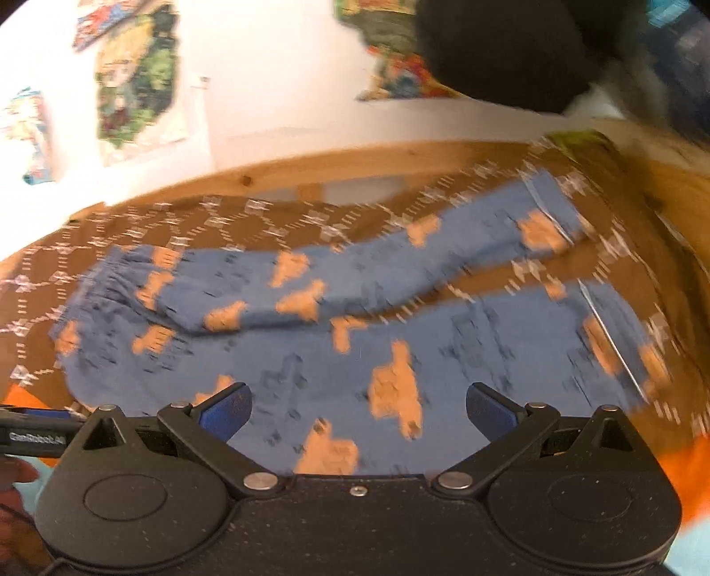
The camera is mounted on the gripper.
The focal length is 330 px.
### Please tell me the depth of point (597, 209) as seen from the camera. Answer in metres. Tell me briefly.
Relative to the camera, point (597, 209) sits at a depth of 0.31 metres.

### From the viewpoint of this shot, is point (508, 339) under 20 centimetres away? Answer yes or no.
No

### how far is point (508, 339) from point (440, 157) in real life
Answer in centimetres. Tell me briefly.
distance from point (440, 157) to point (508, 339) is roughly 39 centimetres

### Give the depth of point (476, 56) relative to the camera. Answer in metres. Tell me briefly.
The distance between the lens and point (476, 56) is 0.29 metres.

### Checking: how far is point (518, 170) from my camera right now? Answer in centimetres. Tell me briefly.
Measured from the camera, point (518, 170) is 41 centimetres away.

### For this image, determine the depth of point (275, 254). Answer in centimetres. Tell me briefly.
The distance from the camera to point (275, 254) is 42 centimetres.

